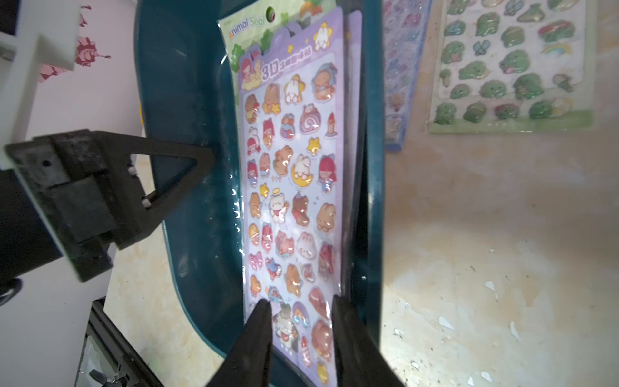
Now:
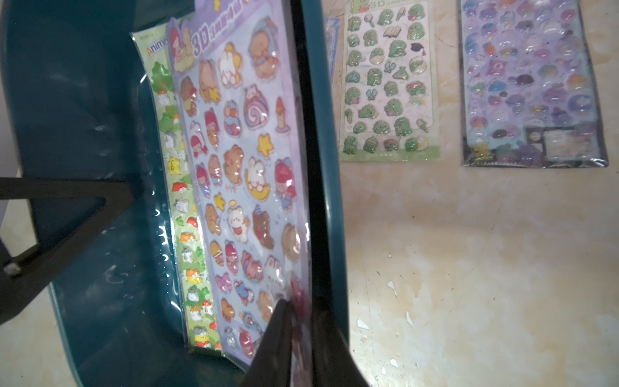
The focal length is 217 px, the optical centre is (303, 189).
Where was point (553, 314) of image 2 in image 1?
out of view
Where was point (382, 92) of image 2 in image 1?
[498, 43]
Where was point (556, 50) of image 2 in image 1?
out of view
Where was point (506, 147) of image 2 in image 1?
out of view
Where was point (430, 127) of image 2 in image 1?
[577, 84]
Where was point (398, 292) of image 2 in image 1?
[501, 296]
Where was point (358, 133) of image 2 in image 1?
[458, 99]
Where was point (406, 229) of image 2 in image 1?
[520, 220]
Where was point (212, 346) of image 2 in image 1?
hidden
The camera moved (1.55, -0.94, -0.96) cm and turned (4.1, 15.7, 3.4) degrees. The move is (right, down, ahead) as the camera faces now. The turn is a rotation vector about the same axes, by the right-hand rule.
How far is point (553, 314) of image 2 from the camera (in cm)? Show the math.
Match in image 1: out of view, so can't triangulate
Depth ≈ 16.4 cm
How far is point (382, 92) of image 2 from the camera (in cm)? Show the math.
Match in image 1: (498, 43)
Lens distortion: small, but non-square pixels can throw off triangulation
Depth ≈ 23.7 cm
